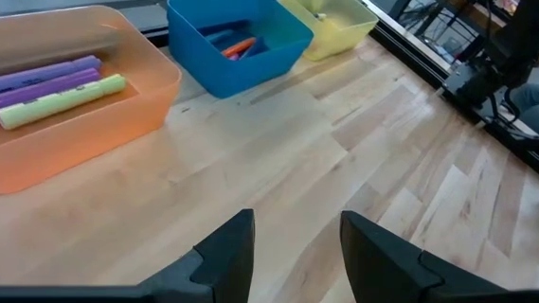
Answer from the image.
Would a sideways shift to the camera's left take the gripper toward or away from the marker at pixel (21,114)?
Toward.
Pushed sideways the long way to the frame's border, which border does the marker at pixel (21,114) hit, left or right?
Right.
